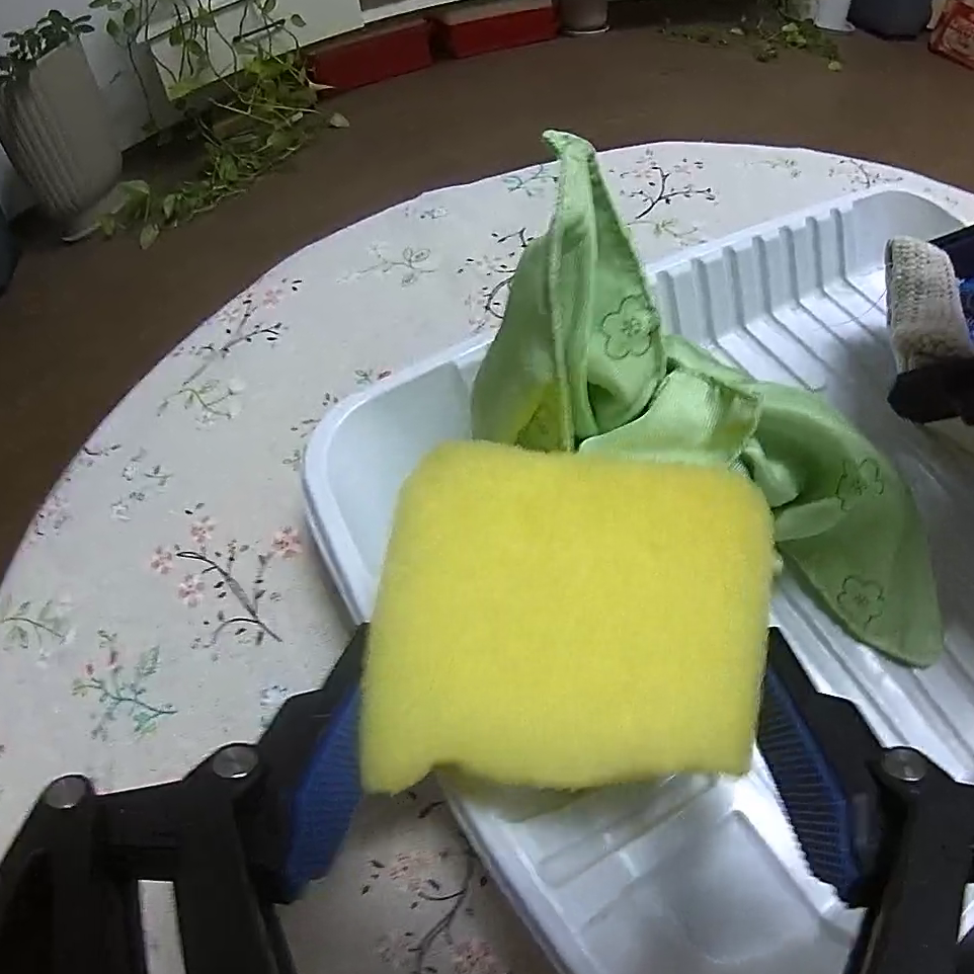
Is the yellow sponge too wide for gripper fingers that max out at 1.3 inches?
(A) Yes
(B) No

(A) Yes

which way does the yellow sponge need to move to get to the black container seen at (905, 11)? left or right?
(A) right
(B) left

(A) right

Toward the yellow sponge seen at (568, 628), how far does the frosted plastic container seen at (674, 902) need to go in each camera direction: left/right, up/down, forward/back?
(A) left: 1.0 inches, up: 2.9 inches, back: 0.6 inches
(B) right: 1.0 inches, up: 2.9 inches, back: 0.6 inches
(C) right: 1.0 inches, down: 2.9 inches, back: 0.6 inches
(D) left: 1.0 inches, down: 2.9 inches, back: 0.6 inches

(A) left: 1.0 inches, up: 2.9 inches, back: 0.6 inches

